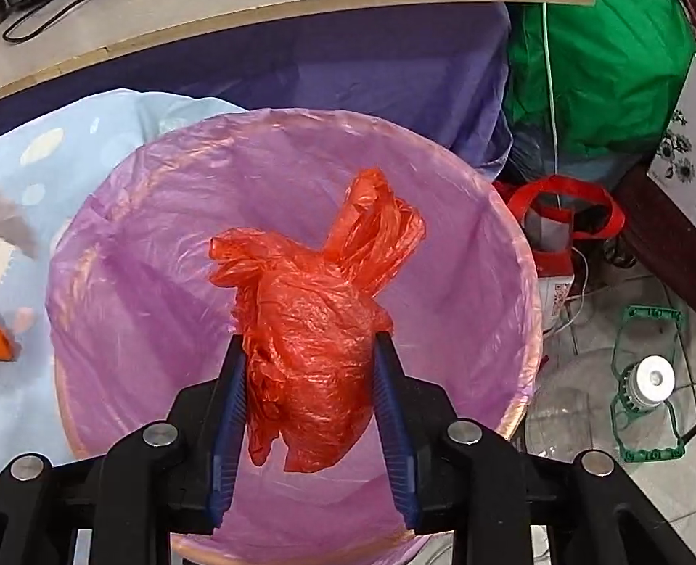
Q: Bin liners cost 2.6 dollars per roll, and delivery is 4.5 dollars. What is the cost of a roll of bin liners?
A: 2.6 dollars
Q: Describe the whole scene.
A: A black gripper with blue pads holds a crumpled red plastic bag over a round bin with a purple liner. Pale blue spotted fabric lies to the left, and a clear container with a white cap and green handle stands on the tiled floor to the right. Along the top are the edge of a table, dark purple-blue fabric and a bulging green bag-like item.
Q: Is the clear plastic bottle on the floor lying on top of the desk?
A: No, it is on the tiled floor.
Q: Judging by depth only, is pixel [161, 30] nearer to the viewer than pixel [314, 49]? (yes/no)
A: Yes
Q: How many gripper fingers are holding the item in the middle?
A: Two gripper fingers are holding it.
